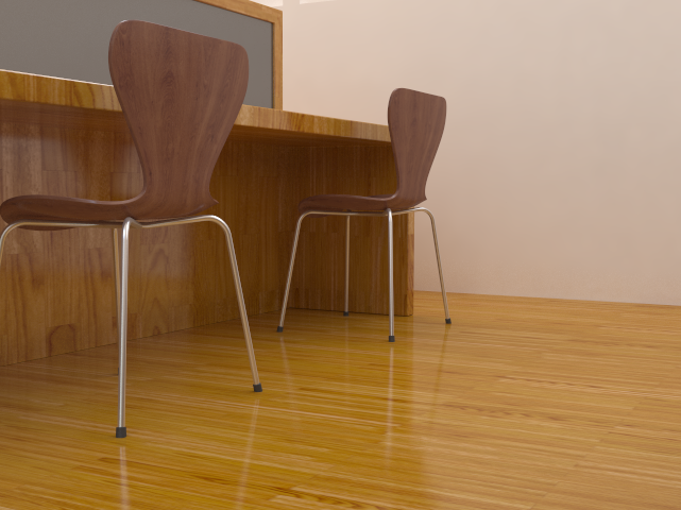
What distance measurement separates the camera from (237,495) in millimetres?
1254

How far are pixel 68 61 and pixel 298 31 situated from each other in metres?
1.83

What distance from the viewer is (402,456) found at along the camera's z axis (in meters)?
1.44

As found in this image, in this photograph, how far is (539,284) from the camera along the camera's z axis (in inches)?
143

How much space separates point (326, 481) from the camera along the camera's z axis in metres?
1.31

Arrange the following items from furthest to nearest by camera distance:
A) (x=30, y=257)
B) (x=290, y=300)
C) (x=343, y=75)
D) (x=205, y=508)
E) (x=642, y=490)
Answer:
1. (x=343, y=75)
2. (x=290, y=300)
3. (x=30, y=257)
4. (x=642, y=490)
5. (x=205, y=508)

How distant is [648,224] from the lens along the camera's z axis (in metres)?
3.43

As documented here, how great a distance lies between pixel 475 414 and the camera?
1.71 meters

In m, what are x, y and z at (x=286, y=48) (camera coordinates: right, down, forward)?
(-0.24, -0.90, 4.12)

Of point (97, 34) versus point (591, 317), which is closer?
point (97, 34)

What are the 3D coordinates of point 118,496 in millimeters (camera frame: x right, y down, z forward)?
(-295, 321, 1248)

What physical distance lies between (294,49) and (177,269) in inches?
65.9

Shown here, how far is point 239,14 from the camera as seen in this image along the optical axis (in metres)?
3.04

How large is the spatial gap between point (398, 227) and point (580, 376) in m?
1.10

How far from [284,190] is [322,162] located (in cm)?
17

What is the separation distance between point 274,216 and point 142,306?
0.71 m

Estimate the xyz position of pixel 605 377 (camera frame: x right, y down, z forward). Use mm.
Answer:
(581, 270, 2063)

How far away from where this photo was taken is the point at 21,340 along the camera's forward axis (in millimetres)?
2223

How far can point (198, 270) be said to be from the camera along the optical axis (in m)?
2.82

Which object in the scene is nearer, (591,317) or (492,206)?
(591,317)

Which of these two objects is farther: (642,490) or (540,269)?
(540,269)

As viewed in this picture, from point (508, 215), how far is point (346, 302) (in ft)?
3.07

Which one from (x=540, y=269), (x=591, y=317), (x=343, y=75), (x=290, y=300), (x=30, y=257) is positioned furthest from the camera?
(x=343, y=75)
